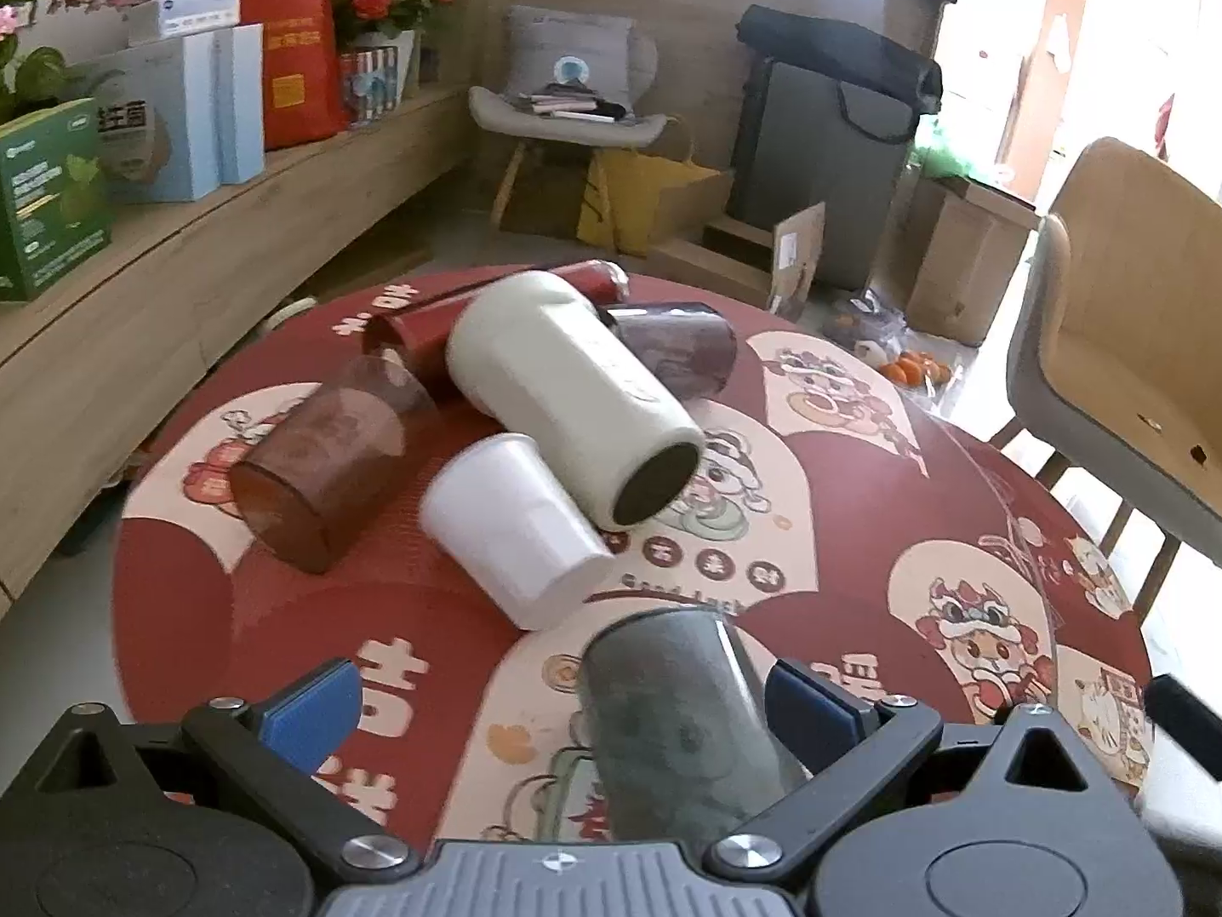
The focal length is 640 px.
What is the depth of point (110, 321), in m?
0.568
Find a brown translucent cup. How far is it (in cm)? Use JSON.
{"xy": [313, 484], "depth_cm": 25.2}
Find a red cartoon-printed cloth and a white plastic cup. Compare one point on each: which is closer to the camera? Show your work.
Red cartoon-printed cloth: pixel (870, 545), depth ≈ 34.5 cm
White plastic cup: pixel (497, 510), depth ≈ 25.6 cm
Compare the depths: 25.6 < 34.5
Answer: white plastic cup
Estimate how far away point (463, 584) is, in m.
0.292
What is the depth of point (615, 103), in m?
1.322
